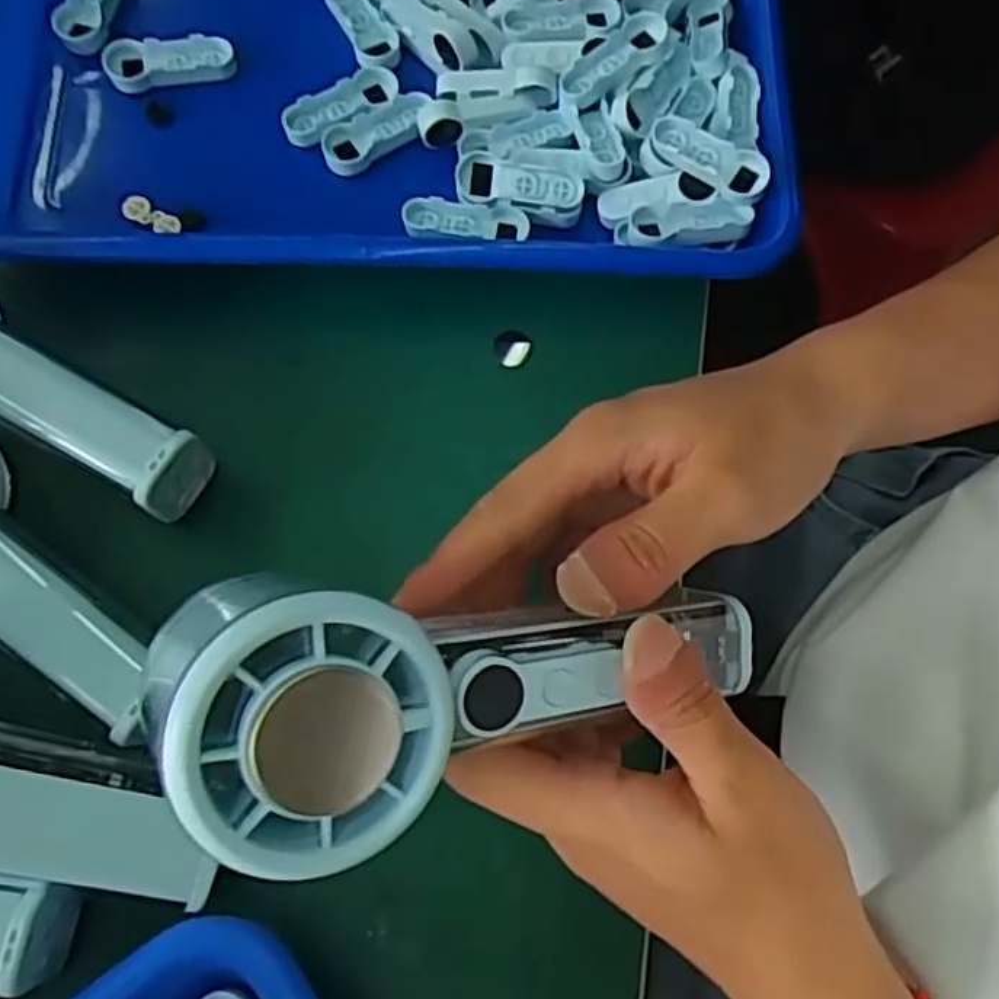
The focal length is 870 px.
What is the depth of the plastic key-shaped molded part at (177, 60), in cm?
35.7
